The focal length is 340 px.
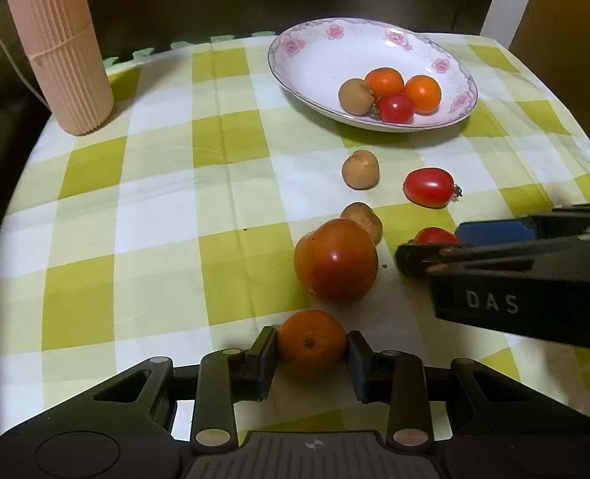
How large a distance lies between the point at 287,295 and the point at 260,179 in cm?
8.4

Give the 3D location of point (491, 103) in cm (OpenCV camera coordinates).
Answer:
(20.0, -14.6, 28.5)

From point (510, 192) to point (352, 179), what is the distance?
13.5cm

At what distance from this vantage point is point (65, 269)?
179mm

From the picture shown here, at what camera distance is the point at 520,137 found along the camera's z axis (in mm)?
262

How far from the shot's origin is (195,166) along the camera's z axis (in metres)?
0.226

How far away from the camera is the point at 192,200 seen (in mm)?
211

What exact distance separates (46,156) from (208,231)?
7.30 inches

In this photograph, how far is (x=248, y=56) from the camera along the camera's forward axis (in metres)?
0.301

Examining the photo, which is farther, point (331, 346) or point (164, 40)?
point (164, 40)

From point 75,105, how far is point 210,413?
0.860 ft

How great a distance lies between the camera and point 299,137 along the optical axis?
0.245m

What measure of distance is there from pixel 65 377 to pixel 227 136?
198 mm

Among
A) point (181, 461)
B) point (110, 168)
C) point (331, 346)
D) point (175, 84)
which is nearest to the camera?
point (181, 461)

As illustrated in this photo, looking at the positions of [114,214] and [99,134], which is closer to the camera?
[114,214]

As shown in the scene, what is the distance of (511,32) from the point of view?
694mm

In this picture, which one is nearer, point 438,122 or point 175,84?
point 438,122

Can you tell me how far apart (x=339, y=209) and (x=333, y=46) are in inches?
7.67

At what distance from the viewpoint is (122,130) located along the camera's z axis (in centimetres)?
24.6

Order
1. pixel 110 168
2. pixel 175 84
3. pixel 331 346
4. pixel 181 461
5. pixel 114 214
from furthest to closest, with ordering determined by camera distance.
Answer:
pixel 175 84 → pixel 110 168 → pixel 114 214 → pixel 331 346 → pixel 181 461

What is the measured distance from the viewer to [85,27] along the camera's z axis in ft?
0.578

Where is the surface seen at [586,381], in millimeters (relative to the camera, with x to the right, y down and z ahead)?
(199, 94, 148)

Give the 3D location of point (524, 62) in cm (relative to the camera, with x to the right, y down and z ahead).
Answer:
(64.2, -52.7, 69.7)
